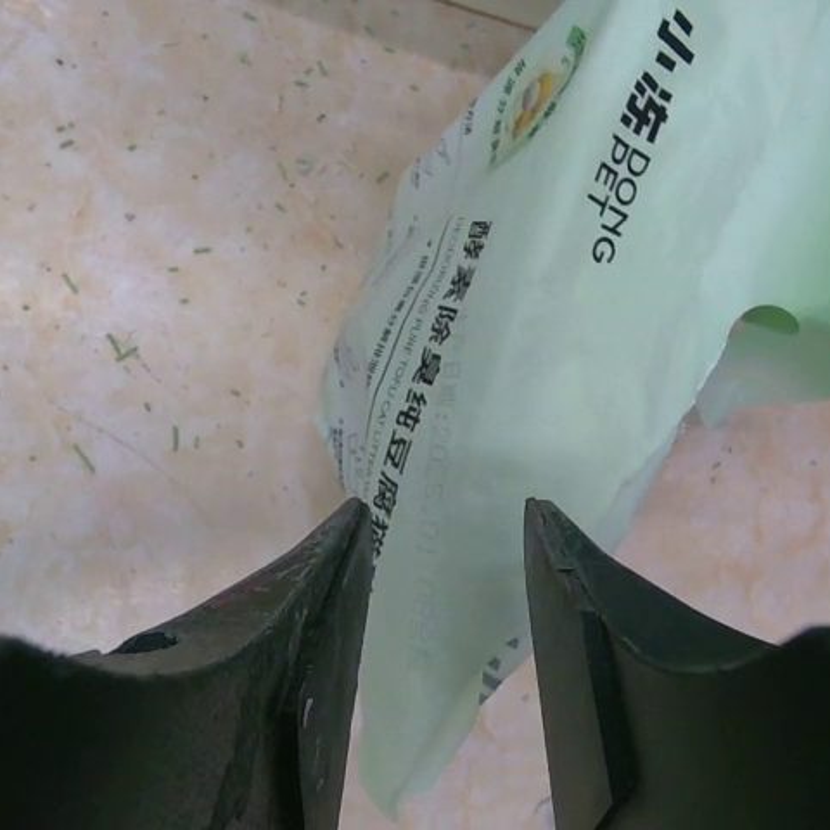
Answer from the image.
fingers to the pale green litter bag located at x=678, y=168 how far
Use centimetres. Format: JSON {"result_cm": 10.3}
